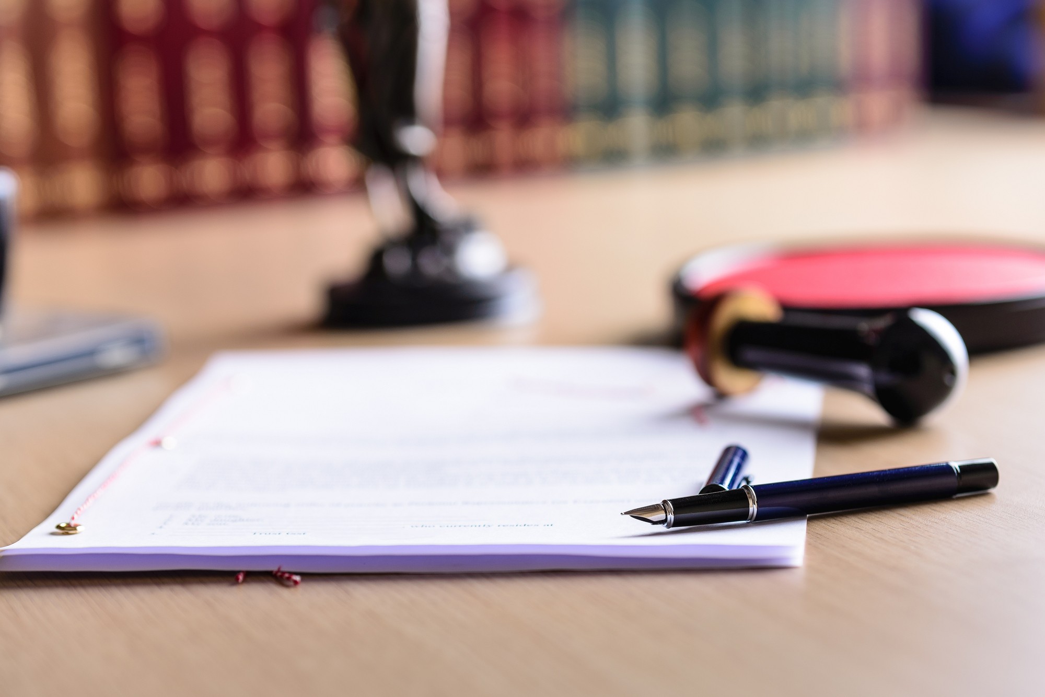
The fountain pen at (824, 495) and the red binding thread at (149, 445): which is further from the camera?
the red binding thread
